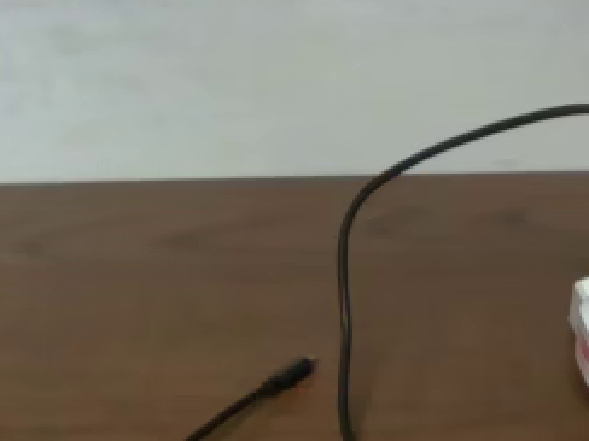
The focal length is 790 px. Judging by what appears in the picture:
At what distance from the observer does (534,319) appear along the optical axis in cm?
42.7

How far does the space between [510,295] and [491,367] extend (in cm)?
7.2

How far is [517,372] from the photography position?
0.386 metres

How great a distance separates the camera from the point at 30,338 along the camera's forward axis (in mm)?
455

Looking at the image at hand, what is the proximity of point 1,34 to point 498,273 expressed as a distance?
39.6 cm

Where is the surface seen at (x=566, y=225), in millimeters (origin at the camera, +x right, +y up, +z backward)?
(186, -3, -522)

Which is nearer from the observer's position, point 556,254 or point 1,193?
point 556,254

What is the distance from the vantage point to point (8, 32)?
599mm

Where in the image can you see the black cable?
[346,251]

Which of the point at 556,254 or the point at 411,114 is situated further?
the point at 411,114

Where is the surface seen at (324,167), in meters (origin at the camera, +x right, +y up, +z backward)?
(0.026, 0.041, -0.625)

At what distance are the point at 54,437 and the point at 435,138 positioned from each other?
0.363 meters

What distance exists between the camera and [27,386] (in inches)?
16.26

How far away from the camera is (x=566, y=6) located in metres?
0.557

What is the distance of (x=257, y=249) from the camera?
1.722ft

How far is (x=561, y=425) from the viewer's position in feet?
1.141

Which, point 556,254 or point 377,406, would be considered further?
point 556,254

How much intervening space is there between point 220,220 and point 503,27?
0.247 metres
